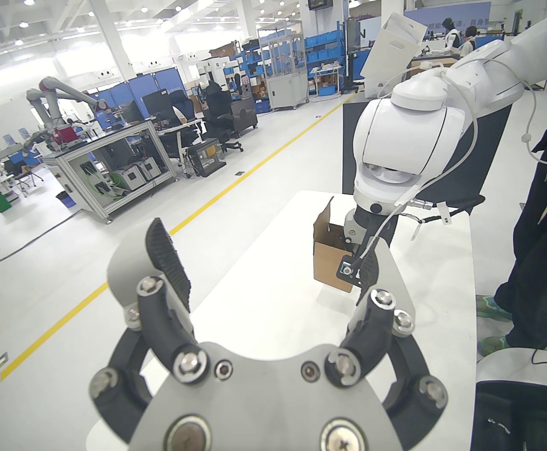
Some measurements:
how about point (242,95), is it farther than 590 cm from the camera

no

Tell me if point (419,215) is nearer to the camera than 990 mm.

yes

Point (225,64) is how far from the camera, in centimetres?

approx. 416 cm

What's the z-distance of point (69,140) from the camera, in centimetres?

approx. 226 cm

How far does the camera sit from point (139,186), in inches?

approx. 112 in

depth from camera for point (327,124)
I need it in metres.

approx. 3.84 m

